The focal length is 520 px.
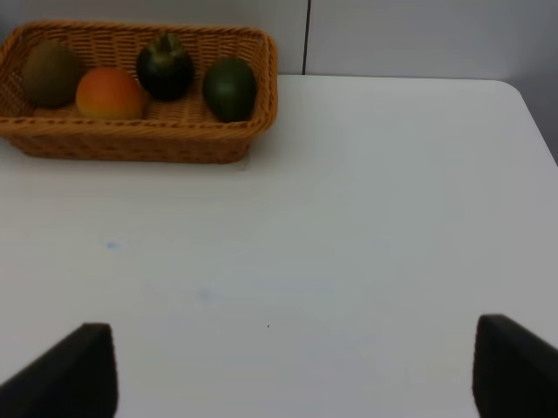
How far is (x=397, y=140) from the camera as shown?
599 millimetres

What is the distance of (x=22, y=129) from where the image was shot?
477 millimetres

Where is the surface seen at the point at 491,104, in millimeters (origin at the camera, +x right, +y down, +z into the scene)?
(262, -134, 652)

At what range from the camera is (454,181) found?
554mm

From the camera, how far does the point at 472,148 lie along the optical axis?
592mm

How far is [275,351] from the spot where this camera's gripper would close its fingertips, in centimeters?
30.4

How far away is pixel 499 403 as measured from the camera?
11.8 cm

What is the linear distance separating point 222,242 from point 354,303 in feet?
0.436

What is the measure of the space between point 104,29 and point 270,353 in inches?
16.39

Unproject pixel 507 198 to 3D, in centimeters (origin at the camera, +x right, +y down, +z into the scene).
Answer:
(23.3, -1.4, 53.7)

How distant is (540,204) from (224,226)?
0.317m

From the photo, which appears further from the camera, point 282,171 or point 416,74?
point 416,74

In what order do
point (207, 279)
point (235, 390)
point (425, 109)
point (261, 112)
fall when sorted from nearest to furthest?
point (235, 390) < point (207, 279) < point (261, 112) < point (425, 109)

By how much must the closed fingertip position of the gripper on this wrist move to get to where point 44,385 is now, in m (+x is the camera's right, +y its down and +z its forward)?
(-0.047, 0.001, -0.023)

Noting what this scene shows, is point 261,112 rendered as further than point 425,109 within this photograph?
No

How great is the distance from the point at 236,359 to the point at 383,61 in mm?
436

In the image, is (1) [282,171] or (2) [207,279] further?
(1) [282,171]

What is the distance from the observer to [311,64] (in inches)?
26.47

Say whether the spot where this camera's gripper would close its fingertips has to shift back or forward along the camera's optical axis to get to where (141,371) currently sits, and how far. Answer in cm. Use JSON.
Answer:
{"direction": "forward", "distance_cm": 28.0}

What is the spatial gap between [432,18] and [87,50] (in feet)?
1.328

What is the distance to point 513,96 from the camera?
2.182 ft

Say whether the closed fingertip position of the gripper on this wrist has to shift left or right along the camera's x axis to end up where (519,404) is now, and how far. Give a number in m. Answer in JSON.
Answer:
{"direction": "right", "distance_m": 0.044}

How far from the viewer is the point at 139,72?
1.885 feet

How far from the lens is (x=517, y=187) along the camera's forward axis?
1.804 ft

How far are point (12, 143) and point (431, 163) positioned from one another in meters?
0.429

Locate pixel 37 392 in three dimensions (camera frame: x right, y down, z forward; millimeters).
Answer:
(-43, 32, 94)

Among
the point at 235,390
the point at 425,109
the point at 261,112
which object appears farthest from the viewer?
the point at 425,109
